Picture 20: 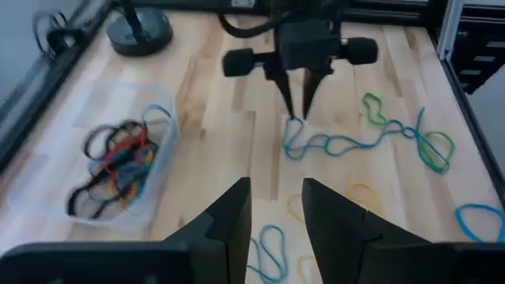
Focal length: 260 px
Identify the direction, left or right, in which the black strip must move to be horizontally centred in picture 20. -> Left.
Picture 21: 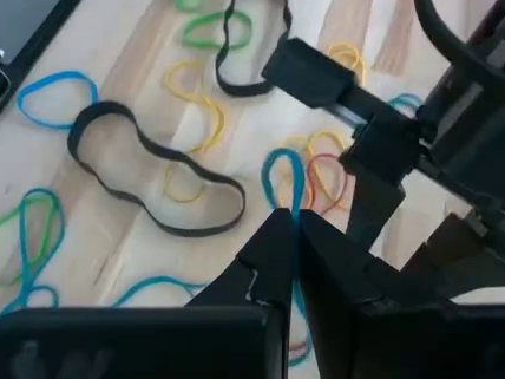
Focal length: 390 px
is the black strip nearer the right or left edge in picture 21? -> Left.
